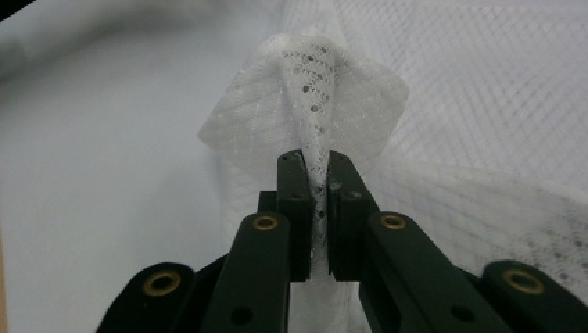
The distance from the camera to pixel column 232, row 197 comes out to 17.0 centimetres.
As the crow flies, pixel column 232, row 197 to pixel column 316, row 276 is 8.8 centimetres.
Pixel column 196, row 297 and pixel column 563, row 113 are 19.3 centimetres apart.
Pixel column 563, row 113 appears at a camera distance of 15.5 centimetres.
As the crow flies, pixel column 526, row 226 to pixel column 315, row 294 is 10.5 centimetres.
The additional distance from the camera to pixel column 401, row 135, beyond pixel column 316, row 276, is 7.3 centimetres.
Of pixel column 196, row 297 and pixel column 315, row 294, the one with the larger depth is pixel column 315, row 294.
The picture puts pixel column 526, row 226 at a depth of 13.3 centimetres.
